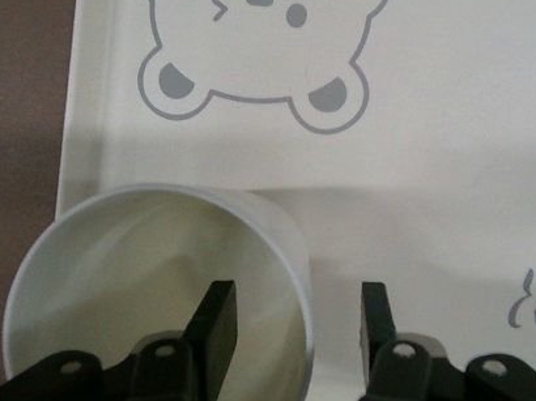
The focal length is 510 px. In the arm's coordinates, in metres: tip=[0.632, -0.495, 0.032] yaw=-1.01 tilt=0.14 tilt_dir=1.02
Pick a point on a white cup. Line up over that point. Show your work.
White cup: at (153, 299)
Going straight down, the gripper lands at: (296, 327)
Error right in the picture ≈ -0.052 m
Error up in the picture ≈ 0.006 m
Picture right, in the arm's axes = (cos(yaw), sin(yaw)) = (cos(-1.01), sin(-1.01)) = (0.532, -0.847)
Picture up, in the arm's axes = (-sin(yaw), cos(yaw)) = (0.847, 0.532)
Move = error right × picture right + error up × picture up = -0.052 × (0.532, -0.847) + 0.006 × (0.847, 0.532) = (-0.023, 0.047) m
New position = tip + move = (0.632, -0.495) + (-0.023, 0.047) = (0.609, -0.448) m
Length of the move = √((-0.023)² + 0.047²) = 0.052 m
Lined up before the move (within 0.02 m)? 0.052 ≥ 0.02, so no
